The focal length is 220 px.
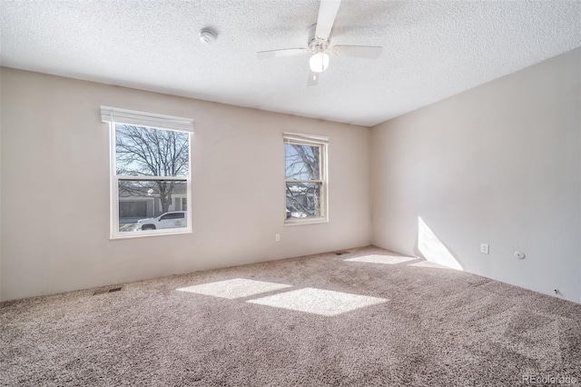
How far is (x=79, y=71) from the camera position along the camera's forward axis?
2.43 m

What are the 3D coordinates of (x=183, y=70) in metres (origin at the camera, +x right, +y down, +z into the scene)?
(-1.16, -1.34, 2.45)

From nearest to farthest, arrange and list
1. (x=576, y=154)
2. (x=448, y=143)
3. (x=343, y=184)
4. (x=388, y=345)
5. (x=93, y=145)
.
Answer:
(x=388, y=345) → (x=576, y=154) → (x=93, y=145) → (x=448, y=143) → (x=343, y=184)

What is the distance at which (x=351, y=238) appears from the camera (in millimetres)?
4379

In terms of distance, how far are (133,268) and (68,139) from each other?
1.67m

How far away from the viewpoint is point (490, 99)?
2.78 meters

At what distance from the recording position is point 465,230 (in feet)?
10.0

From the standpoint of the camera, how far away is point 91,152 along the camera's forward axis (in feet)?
8.68

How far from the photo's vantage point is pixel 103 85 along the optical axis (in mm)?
2701

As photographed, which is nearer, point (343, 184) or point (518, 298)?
point (518, 298)

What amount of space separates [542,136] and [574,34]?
3.00ft

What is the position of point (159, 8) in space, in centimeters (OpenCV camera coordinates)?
(-96, -136, 165)

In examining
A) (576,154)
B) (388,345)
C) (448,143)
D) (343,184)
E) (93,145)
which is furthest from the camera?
(343,184)

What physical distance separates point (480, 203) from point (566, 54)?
1661 mm

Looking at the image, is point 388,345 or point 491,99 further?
point 491,99

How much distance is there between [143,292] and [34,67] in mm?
2630

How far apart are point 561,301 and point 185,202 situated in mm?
4328

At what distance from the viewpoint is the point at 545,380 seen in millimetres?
1303

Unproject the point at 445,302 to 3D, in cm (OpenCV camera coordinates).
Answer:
(152, 108, 221)

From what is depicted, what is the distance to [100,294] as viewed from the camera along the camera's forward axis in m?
2.45

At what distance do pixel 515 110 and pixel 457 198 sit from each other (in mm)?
1185

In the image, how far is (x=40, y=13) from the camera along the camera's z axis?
5.48ft

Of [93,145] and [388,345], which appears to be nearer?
[388,345]
